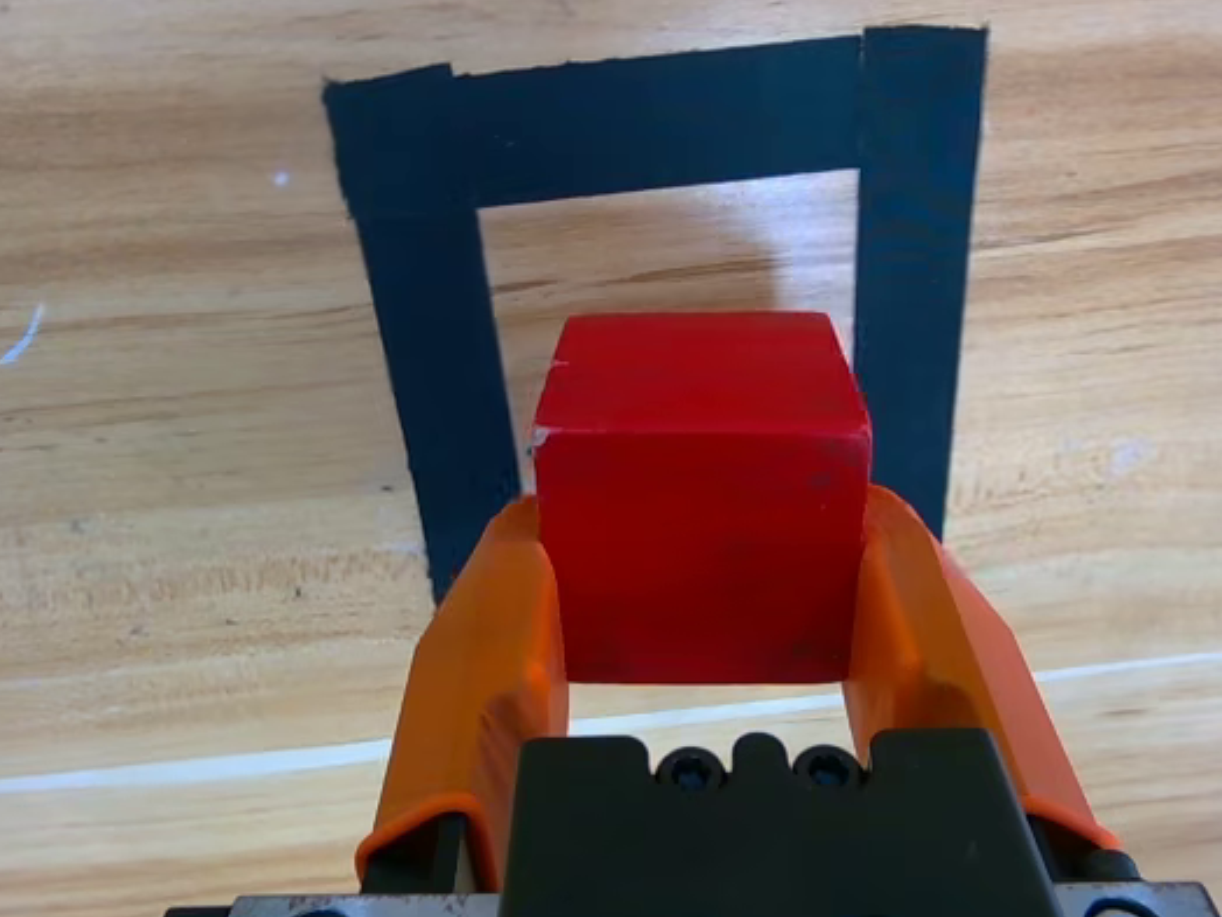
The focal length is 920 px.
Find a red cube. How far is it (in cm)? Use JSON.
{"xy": [703, 442], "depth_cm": 11.0}
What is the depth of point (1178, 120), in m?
0.15
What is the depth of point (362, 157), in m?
0.14
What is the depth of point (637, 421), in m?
0.11
